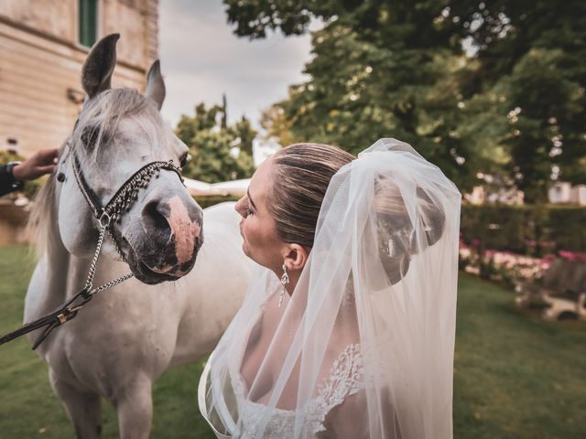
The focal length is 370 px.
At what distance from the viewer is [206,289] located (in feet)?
8.63

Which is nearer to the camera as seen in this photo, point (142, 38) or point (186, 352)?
point (186, 352)

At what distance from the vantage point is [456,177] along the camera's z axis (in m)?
7.55

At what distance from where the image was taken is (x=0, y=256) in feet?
26.2

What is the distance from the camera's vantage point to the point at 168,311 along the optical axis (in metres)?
2.18

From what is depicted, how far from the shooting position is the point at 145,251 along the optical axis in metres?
1.40

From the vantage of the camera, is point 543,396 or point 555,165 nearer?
point 543,396

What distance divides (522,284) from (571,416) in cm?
469

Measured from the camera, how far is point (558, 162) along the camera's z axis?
7.09m

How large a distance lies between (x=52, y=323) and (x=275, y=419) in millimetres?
1118

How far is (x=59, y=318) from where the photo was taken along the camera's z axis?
1608 millimetres

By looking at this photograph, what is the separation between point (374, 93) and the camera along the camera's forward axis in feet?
22.5

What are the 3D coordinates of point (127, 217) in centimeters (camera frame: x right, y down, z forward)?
(-66, -1, 148)

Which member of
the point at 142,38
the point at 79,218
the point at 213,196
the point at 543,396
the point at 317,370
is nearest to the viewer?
the point at 317,370

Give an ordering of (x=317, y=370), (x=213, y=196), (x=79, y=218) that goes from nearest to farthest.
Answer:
(x=317, y=370) < (x=79, y=218) < (x=213, y=196)

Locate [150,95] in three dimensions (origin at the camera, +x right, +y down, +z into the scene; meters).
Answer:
(-0.80, -0.70, 2.09)

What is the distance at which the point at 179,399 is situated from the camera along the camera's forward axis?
4047 millimetres

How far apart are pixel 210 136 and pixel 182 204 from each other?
21247 mm

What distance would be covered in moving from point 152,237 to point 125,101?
2.30ft

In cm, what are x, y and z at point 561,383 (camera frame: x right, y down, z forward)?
(347, 212, 479)

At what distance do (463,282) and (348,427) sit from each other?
35.9 ft

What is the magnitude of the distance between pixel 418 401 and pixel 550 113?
691 cm

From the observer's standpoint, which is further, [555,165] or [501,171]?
[501,171]
